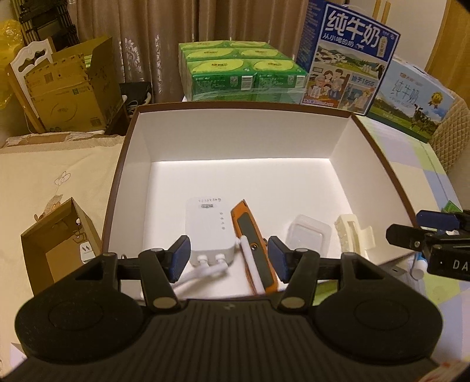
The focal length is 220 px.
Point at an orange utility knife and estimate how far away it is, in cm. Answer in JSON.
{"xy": [245, 226], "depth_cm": 28.7}
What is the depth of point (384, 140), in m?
0.468
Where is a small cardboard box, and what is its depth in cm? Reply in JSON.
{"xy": [51, 243], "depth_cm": 47.6}
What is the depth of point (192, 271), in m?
0.243
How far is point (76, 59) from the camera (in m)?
0.593
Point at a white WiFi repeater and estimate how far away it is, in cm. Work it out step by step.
Position in the image: (209, 226)
Endpoints: (185, 233), (233, 228)
Apparent size = sqrt((233 - 185)**2 + (233 - 228)**2) = 48 px
Actual size ~ 5.6 cm
Distance = focal length * actual size / apparent size = 220 * 5.6 / 48 = 25.7 cm
